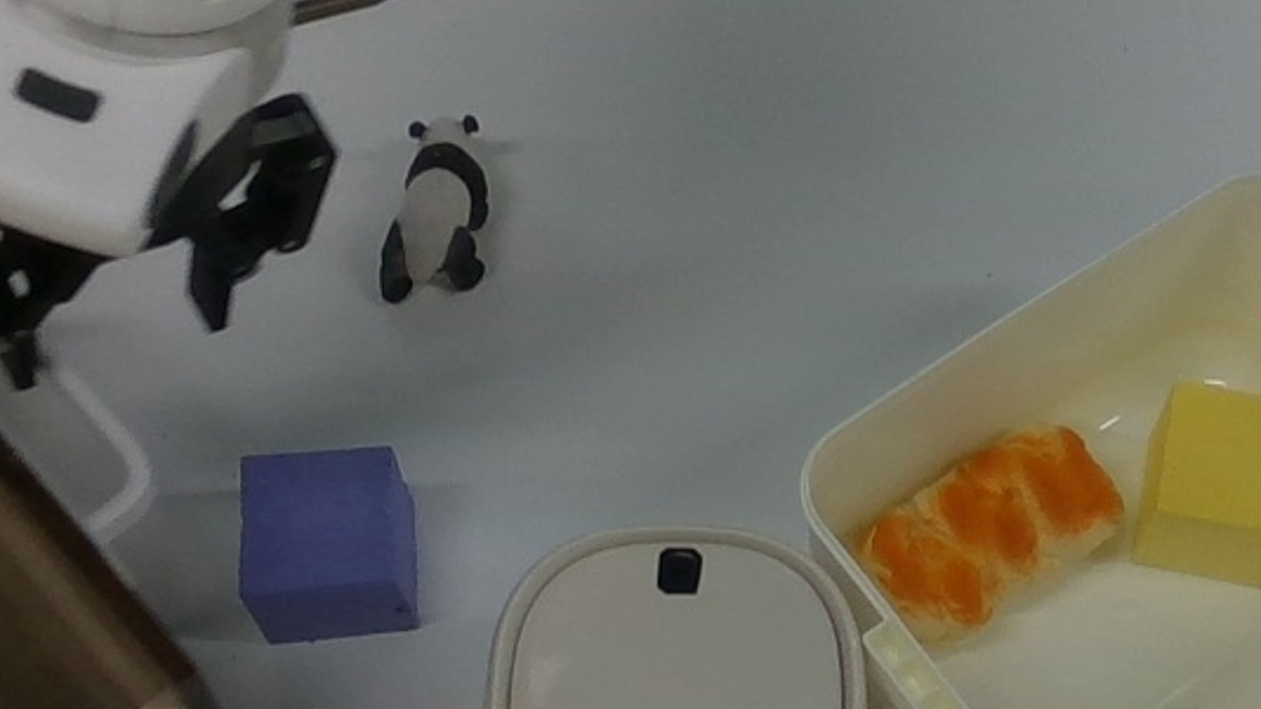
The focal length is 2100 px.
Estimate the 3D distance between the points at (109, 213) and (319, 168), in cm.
16.4
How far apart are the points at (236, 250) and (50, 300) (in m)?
0.069
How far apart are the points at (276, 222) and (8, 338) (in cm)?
9.8
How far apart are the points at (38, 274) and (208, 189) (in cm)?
8.5
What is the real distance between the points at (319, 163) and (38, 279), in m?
0.099
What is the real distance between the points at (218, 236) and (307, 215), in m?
0.038
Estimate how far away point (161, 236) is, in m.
0.706
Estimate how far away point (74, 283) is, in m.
0.690
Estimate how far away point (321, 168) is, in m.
0.719
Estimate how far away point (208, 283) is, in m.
0.763
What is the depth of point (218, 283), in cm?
75.2
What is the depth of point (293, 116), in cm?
71.2
